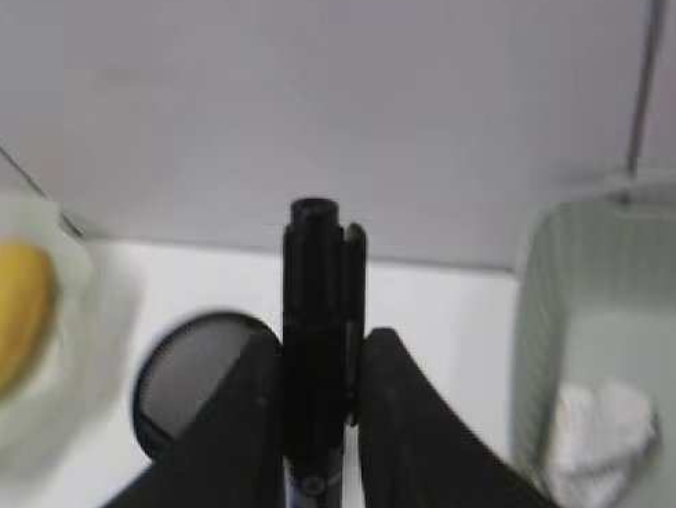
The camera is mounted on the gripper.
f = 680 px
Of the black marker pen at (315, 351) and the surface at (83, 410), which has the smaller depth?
Between the black marker pen at (315, 351) and the surface at (83, 410), the lens is nearest to the black marker pen at (315, 351).
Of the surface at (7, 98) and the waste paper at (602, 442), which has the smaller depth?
Between the surface at (7, 98) and the waste paper at (602, 442), the lens is nearest to the waste paper at (602, 442).
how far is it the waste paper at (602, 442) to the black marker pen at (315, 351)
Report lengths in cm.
The estimated distance from the black marker pen at (315, 351) to the waste paper at (602, 442) is 30 centimeters.
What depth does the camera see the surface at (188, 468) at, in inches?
The distance between the lens and the surface at (188, 468) is 3 inches.
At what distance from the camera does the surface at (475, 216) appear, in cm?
The estimated depth of the surface at (475, 216) from the camera is 40 centimeters.
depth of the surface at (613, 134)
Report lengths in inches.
From where the picture was taken, the surface at (613, 134) is about 13 inches away.
